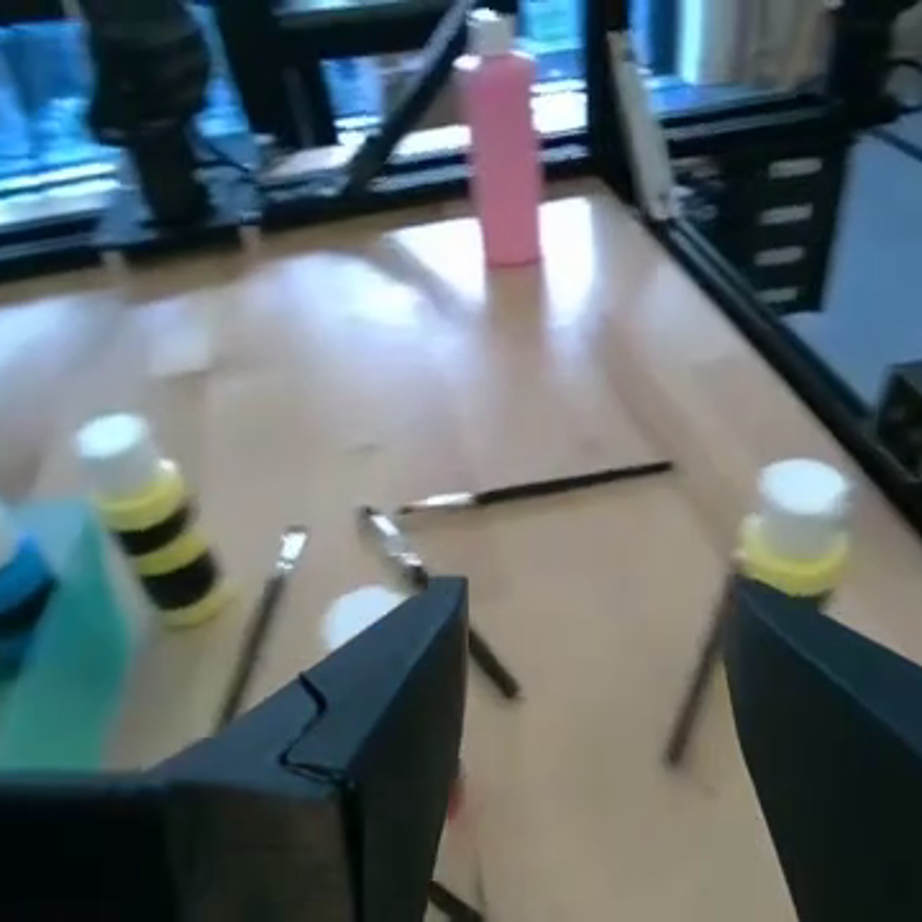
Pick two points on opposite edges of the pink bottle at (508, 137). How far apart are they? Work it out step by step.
True span ≈ 4.3 cm
Edge pixels: (472, 140), (536, 135)
Apparent span = √((536 - 472)² + (140 - 135)²) = 64 px
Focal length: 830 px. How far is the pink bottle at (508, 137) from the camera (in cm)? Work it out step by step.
Depth = focal length · true span / apparent span = 830 · 4.3 / 64 = 55.8 cm
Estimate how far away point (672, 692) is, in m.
0.329
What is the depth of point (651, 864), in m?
0.280
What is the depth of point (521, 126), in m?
0.546
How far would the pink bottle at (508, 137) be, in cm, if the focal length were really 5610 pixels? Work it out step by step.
Depth = focal length · true span / apparent span = 5610 · 4.3 / 64 = 376.9 cm
